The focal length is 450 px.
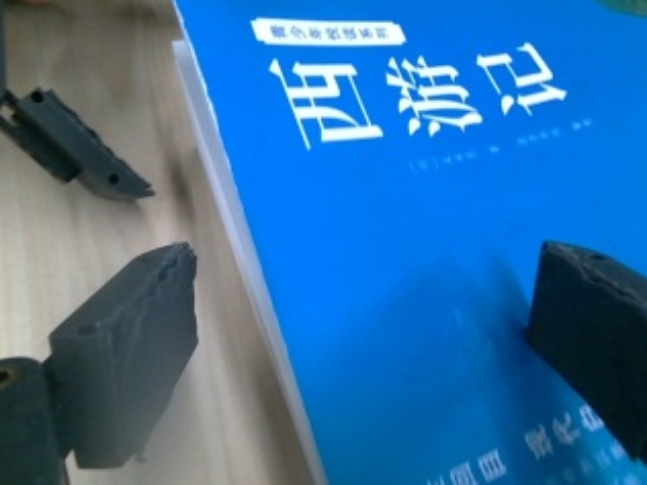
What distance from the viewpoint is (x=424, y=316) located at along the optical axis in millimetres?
114

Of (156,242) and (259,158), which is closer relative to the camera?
(259,158)

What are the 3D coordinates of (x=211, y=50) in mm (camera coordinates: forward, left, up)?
(127, 32, 55)

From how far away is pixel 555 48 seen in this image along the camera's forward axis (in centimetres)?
17.0

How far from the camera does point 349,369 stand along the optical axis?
10.4cm

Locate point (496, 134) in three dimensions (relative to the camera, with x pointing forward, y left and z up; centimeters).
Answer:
(14.5, -5.7, 3.6)

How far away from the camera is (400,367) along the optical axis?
10.7 cm

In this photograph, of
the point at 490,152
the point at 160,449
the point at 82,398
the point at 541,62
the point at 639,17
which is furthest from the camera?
the point at 639,17

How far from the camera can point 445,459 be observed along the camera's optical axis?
3.98 inches

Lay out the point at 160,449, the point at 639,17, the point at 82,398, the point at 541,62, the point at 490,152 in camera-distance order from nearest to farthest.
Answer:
the point at 82,398 → the point at 160,449 → the point at 490,152 → the point at 541,62 → the point at 639,17

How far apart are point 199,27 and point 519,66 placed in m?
0.112

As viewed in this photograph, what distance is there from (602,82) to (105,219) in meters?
0.187

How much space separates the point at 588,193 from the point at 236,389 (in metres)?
0.126

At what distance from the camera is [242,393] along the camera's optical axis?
12.3 centimetres

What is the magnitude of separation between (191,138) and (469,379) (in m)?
0.123

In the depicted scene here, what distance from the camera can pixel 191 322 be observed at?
0.302ft

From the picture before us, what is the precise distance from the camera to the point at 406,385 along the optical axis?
0.347ft

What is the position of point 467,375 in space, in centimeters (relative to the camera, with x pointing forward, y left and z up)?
(11.0, -3.6, -3.3)

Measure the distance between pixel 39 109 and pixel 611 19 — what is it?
217mm

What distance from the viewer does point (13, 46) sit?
0.177 m

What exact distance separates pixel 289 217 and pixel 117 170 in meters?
0.061

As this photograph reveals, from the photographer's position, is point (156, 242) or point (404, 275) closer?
point (404, 275)

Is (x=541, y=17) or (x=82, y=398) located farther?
(x=541, y=17)
